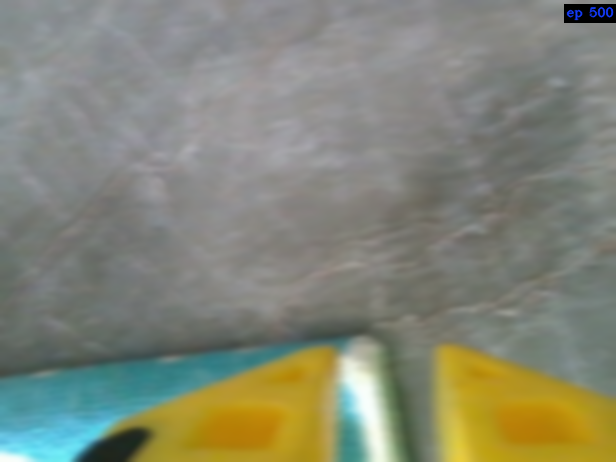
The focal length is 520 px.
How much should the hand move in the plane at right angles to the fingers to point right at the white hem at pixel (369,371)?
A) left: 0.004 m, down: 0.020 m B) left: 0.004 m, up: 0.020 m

A)

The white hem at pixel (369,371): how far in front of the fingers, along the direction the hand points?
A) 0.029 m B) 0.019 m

B)

